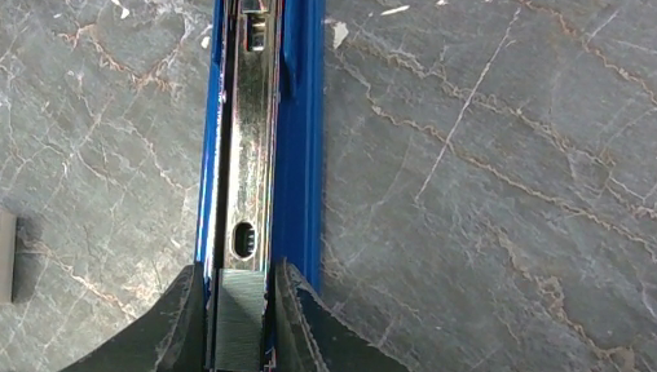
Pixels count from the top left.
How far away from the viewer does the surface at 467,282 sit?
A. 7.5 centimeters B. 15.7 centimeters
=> B.
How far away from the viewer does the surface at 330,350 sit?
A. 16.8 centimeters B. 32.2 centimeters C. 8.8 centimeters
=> C.
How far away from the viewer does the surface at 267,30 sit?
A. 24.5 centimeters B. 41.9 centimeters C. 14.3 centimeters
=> C.
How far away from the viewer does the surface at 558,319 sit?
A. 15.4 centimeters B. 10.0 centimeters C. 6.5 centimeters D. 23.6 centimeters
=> A.
